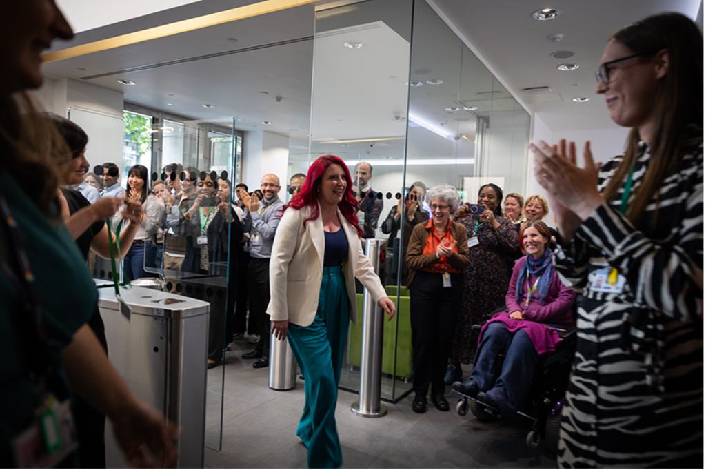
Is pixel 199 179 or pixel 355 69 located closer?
pixel 199 179

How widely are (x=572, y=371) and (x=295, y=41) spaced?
190 inches

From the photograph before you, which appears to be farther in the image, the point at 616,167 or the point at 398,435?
the point at 398,435

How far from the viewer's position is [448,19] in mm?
4320

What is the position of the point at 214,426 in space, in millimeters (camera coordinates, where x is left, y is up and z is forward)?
(756, -1049, 2535)

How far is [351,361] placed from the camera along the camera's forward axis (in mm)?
3760

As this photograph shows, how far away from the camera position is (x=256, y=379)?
12.5ft

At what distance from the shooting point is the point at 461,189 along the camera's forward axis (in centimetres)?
520

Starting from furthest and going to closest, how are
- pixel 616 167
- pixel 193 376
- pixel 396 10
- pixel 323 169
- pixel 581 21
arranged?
pixel 581 21 > pixel 396 10 > pixel 323 169 > pixel 193 376 > pixel 616 167

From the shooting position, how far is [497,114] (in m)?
6.26

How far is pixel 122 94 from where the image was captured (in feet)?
26.3

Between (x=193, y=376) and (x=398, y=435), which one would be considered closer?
(x=193, y=376)

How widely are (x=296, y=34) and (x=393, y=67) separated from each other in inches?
68.6

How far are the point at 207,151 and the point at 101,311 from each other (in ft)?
3.55

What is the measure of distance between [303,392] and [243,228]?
6.07ft

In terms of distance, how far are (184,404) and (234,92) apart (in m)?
6.75

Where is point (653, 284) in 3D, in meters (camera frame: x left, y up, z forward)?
(-0.55, -0.09, 0.85)

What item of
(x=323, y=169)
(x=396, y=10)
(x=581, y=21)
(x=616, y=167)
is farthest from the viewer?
(x=581, y=21)

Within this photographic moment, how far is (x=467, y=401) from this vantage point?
299cm

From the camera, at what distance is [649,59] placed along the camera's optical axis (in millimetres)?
971

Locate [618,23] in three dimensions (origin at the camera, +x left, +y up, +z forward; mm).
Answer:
(-2460, 1956, 4293)

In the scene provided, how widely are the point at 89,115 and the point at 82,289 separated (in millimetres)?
4920

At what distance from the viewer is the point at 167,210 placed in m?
2.91
